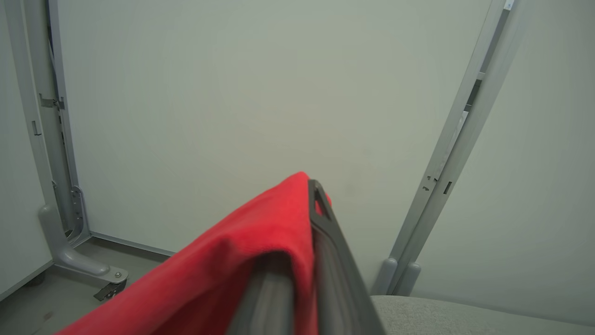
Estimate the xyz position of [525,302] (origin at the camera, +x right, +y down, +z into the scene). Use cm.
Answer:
(69.8, 41.5, 65.1)

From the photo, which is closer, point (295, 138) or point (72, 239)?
point (295, 138)

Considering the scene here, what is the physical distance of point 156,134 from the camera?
58.9 centimetres

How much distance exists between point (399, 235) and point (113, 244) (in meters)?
0.93

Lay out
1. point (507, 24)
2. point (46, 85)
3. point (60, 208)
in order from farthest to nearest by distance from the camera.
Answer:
point (60, 208), point (46, 85), point (507, 24)

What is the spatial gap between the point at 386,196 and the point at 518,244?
1.291ft

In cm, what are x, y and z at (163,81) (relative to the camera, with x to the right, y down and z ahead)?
(-32.1, -20.6, 53.7)

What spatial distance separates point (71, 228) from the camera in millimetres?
668

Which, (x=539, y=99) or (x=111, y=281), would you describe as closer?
(x=539, y=99)

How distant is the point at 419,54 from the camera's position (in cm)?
47.8

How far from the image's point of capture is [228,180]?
0.62 m

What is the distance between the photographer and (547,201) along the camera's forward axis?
21.47 inches

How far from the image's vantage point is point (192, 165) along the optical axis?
0.61m

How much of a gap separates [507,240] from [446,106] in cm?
41.4

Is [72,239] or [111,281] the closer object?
[111,281]

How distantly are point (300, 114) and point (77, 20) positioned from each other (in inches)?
22.41

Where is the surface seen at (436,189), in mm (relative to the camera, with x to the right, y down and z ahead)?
(358, 58, 577)

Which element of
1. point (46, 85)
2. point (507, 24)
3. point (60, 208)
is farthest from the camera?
point (60, 208)

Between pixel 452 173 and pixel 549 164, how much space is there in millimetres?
226

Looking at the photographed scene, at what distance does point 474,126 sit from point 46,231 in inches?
42.97

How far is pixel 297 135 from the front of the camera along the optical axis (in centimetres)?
56.0

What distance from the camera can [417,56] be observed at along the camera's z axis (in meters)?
0.48

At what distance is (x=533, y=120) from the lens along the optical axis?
1.610ft
